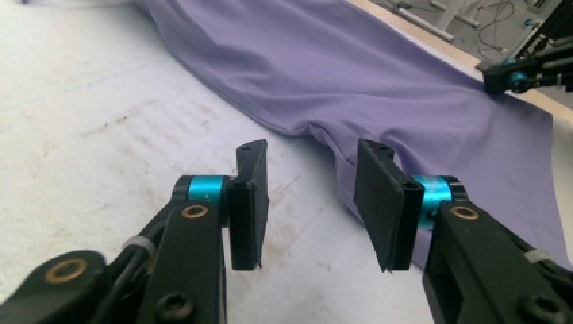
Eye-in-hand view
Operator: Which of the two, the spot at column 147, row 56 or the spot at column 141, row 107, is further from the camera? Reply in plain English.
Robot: Between the spot at column 147, row 56 and the spot at column 141, row 107, the more distant from the lens is the spot at column 147, row 56.
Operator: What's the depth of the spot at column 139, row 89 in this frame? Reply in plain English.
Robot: The spot at column 139, row 89 lies at roughly 19.1 cm from the camera.
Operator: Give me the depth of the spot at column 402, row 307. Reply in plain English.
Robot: The camera is separated from the spot at column 402, row 307 by 13.8 cm.
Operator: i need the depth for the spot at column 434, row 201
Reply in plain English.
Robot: The distance between the camera and the spot at column 434, row 201 comes out to 8.0 cm.
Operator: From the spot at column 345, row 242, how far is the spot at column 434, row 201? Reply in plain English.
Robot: The spot at column 434, row 201 lies at a distance from the spot at column 345, row 242 of about 8.1 cm.
